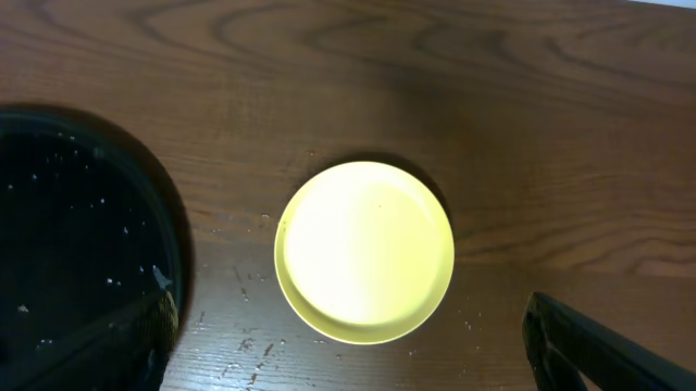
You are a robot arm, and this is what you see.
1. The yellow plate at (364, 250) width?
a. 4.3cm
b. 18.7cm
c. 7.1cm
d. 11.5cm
b.
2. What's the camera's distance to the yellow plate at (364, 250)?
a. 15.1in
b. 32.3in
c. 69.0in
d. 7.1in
a.
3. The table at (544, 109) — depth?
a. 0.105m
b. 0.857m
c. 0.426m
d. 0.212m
c.
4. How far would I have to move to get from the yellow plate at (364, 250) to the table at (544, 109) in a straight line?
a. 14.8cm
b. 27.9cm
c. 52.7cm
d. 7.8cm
b.
